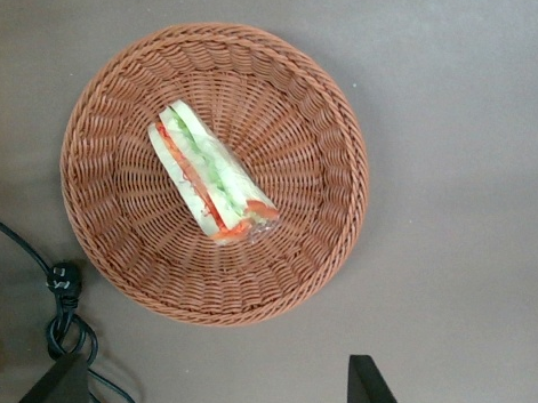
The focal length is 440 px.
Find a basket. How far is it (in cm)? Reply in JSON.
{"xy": [114, 99], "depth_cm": 41.6}
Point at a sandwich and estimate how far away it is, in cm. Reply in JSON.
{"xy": [211, 187], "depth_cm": 36.5}
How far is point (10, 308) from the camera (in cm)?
52.9
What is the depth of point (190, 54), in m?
0.400
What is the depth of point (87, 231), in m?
0.438
